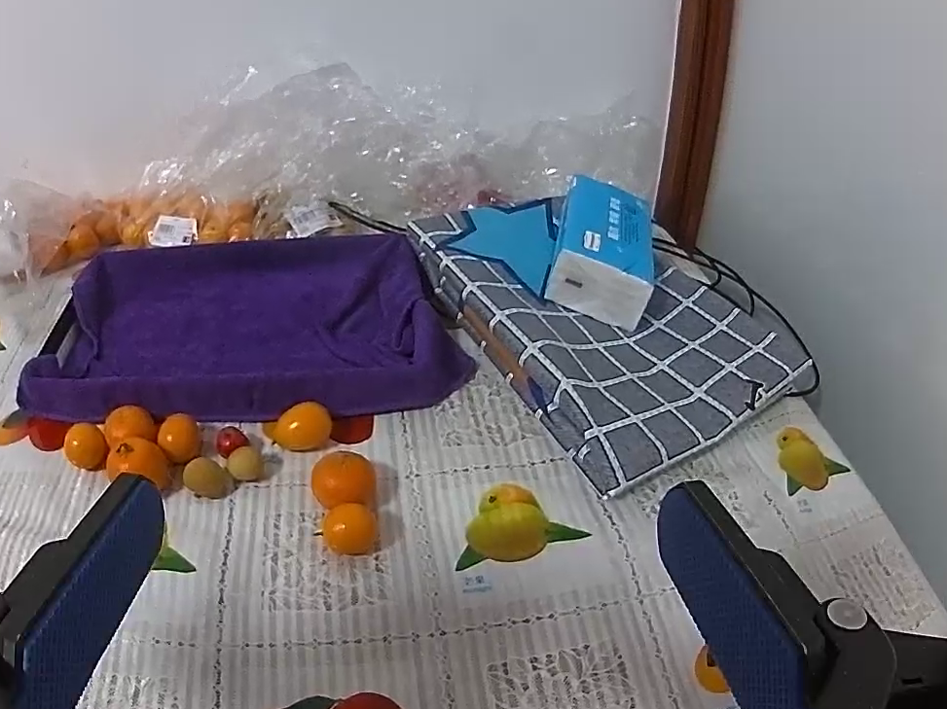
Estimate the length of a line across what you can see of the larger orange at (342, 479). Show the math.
Physical span ≈ 4.1 cm
Opposite edges: (310, 479), (375, 479)
Apparent span = 375 − 310 = 65 px
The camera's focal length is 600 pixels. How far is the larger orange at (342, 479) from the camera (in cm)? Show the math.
Distance from the camera = focal length × physical span ÷ apparent span = 600 × 4.1 ÷ 65 = 37.8 cm
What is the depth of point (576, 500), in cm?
37.5
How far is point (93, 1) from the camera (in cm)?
56.6
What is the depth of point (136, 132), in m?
0.667
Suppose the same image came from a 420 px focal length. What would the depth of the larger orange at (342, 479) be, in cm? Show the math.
Distance from the camera = focal length × physical span ÷ apparent span = 420 × 4.1 ÷ 65 = 26.5 cm
